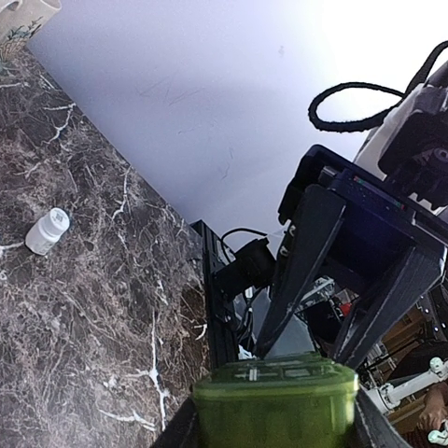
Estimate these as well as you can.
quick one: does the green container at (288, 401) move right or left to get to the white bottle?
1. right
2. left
2
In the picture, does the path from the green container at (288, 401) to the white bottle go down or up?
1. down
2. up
2
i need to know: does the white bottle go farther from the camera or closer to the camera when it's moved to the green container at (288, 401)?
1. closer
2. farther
1
